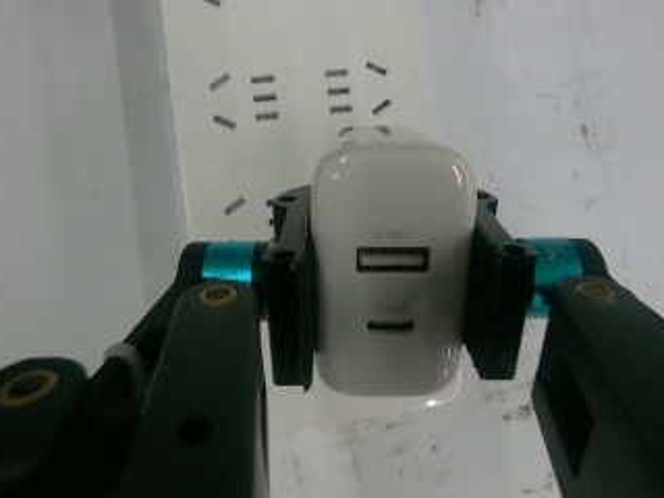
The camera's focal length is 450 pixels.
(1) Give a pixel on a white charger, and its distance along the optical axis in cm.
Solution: (x=393, y=277), 9.4 centimeters
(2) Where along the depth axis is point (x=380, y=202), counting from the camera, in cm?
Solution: 9.0 centimeters
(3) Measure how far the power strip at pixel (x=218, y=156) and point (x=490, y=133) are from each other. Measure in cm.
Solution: 11.5 centimeters
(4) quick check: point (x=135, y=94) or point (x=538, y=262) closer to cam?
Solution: point (x=538, y=262)
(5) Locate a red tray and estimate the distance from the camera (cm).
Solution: not visible
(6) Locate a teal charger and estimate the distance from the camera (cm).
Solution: not in this picture
